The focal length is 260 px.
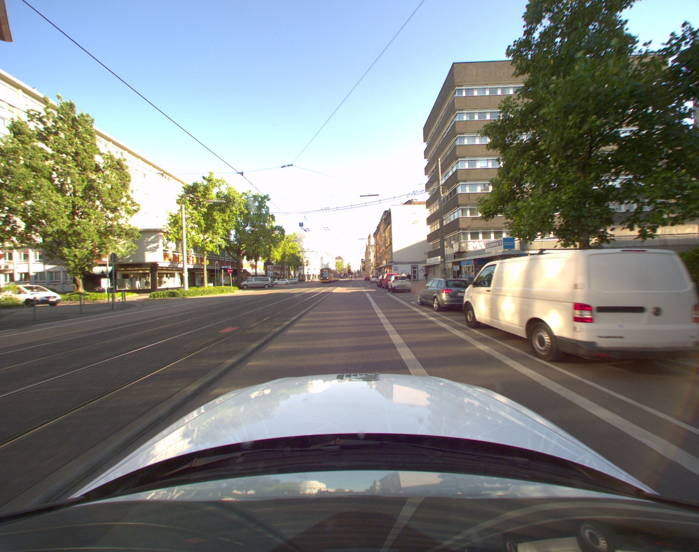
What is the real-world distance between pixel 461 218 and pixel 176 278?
4076 centimetres

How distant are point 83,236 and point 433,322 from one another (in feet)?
114

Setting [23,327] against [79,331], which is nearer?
[79,331]

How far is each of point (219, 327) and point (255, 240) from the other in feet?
140

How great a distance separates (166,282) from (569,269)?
45087 mm

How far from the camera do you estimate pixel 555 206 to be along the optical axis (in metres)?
8.84

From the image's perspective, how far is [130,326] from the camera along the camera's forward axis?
8382 mm

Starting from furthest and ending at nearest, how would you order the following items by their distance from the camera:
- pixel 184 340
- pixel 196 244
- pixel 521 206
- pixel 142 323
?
pixel 196 244 → pixel 521 206 → pixel 142 323 → pixel 184 340

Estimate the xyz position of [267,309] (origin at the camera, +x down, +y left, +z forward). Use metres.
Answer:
(1.59, 3.97, 11.95)

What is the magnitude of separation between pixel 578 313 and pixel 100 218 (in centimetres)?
3924

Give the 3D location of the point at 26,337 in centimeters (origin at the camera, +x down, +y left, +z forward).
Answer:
(188, 997, 794)

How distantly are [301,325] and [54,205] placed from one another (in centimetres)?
3160

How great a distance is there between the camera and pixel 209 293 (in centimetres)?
2939

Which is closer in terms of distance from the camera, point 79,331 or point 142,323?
point 79,331

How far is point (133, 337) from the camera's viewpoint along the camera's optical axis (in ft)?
21.9

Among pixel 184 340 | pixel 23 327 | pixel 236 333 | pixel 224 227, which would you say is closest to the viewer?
pixel 184 340

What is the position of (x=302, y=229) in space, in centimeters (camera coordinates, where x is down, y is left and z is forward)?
(-360, 418, 2107)

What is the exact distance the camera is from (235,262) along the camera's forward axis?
55521mm

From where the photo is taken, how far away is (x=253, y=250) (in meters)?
46.2

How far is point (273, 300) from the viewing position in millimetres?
16845

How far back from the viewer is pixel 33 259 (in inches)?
1666

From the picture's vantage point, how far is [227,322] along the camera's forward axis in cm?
874
